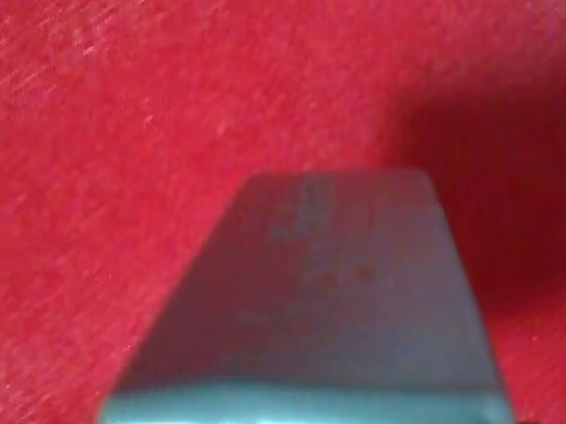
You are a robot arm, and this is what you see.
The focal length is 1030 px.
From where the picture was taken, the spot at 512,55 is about 194 millimetres away.
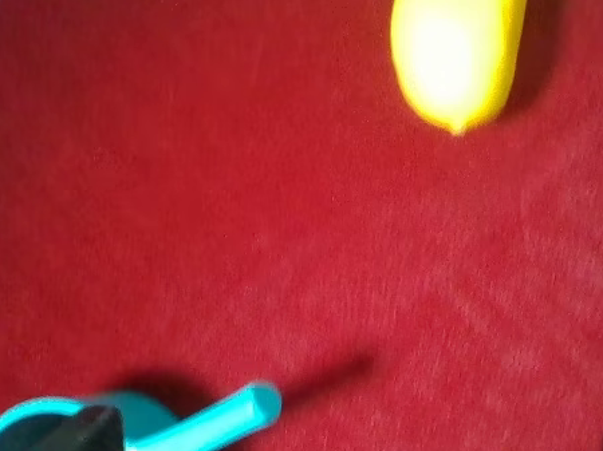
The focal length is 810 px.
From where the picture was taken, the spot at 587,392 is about 304 millimetres away.
